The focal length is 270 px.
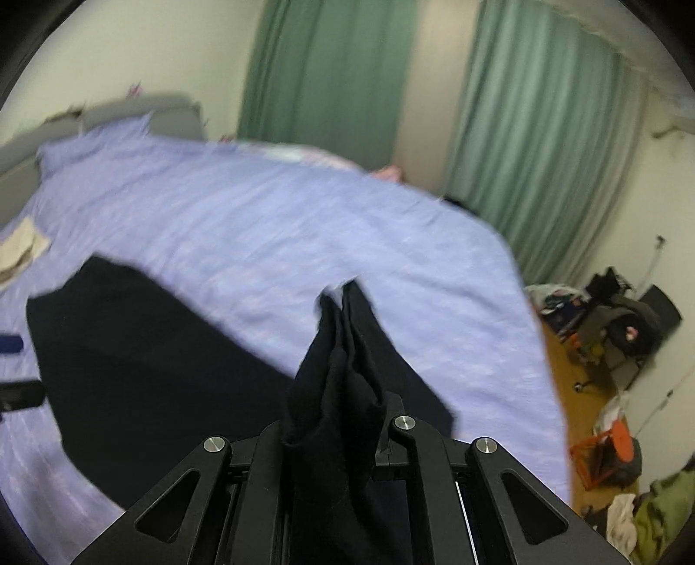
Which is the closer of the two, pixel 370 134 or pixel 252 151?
pixel 252 151

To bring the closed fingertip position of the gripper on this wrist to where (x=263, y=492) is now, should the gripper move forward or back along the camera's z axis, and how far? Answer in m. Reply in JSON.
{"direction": "back", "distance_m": 0.080}

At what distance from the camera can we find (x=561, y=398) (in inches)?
43.83

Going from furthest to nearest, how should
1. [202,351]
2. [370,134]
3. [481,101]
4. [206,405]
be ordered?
1. [370,134]
2. [481,101]
3. [202,351]
4. [206,405]

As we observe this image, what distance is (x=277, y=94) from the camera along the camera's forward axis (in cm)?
170.9

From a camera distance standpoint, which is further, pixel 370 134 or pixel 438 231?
pixel 370 134

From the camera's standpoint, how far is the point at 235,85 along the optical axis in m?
1.738

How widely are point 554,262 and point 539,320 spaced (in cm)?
59.7

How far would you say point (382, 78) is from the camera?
4.795 feet

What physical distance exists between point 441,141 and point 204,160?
5.065 feet

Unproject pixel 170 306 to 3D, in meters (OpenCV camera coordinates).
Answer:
(-0.273, 0.013, 0.337)

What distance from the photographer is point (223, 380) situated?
0.285 metres

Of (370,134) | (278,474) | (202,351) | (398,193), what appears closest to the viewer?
(278,474)

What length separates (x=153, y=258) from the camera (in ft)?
1.349

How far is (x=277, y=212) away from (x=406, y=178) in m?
1.528

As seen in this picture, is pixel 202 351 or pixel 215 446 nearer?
pixel 215 446

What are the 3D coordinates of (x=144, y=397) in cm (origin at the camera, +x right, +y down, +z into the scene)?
(-24.1, 11.5, 22.7)

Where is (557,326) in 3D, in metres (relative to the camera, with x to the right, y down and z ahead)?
(1.536, 0.209, 1.575)

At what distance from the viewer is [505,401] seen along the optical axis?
372 millimetres

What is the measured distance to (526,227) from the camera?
5.712 feet

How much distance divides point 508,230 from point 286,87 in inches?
84.67

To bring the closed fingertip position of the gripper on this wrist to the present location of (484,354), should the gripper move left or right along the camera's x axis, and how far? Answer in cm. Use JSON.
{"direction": "right", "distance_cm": 24.5}

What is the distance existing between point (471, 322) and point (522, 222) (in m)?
1.760

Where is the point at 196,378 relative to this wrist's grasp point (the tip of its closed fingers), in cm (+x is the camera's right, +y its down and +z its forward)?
(-18.8, 6.0, 14.5)

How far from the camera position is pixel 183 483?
4.6cm

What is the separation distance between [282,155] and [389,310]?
136.5 centimetres

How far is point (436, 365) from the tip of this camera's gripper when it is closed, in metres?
0.306
